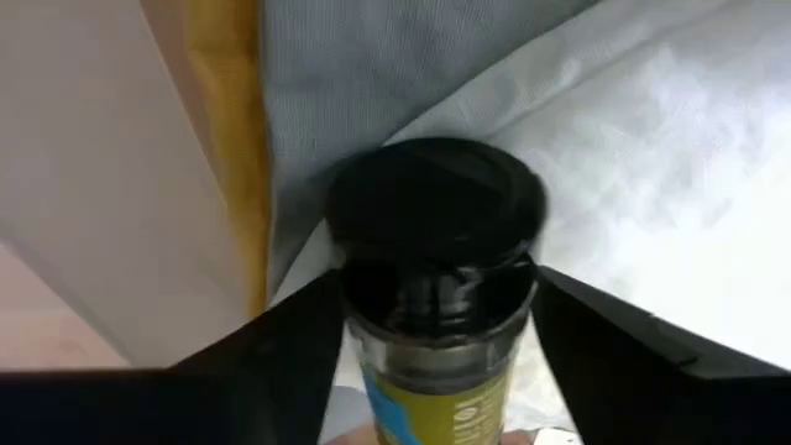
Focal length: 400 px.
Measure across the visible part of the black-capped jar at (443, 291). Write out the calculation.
True size: about 4.1 cm
Edges: (342, 291), (537, 291)
Size in pixels = 537 - 342 = 195 px
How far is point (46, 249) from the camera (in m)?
0.126
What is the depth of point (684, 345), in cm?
6.5
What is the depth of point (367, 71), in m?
0.084
